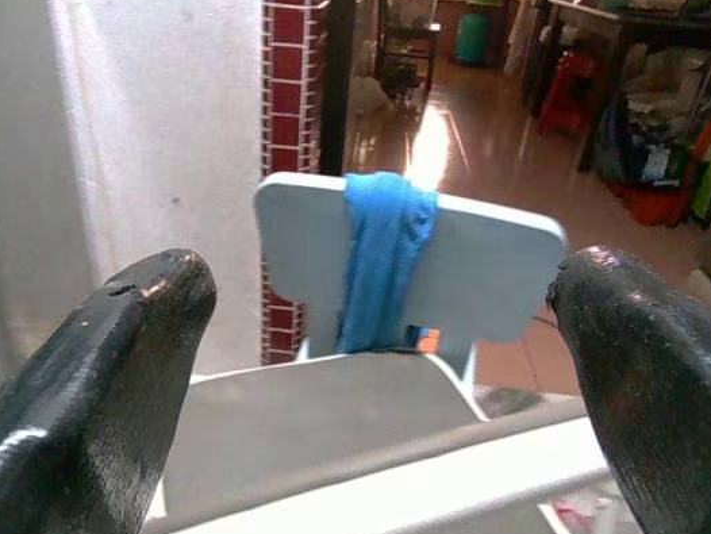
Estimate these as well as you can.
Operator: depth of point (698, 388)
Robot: 6.5 cm
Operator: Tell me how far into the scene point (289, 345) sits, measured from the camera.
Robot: 101.8 cm
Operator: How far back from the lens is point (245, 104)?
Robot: 82.2 cm
